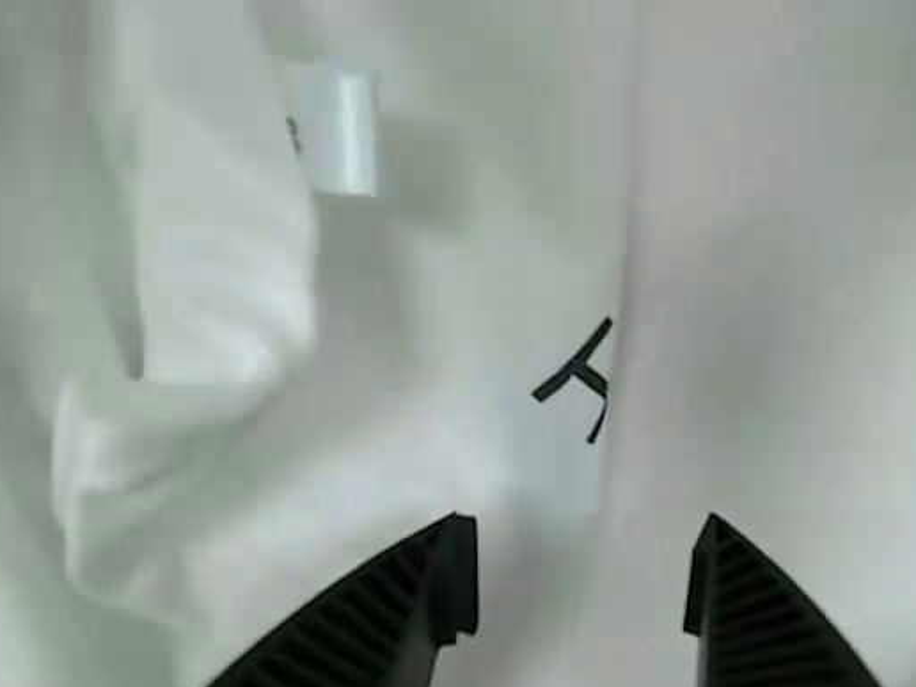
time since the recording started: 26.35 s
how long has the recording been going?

26.35 s

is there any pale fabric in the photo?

yes, pale fabric fills most of the view.

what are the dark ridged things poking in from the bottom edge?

gripper fingers

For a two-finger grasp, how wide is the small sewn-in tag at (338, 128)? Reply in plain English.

The small sewn-in tag at (338, 128) is roughly 0.5 in across.

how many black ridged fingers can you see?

two

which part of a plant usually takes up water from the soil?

the roots

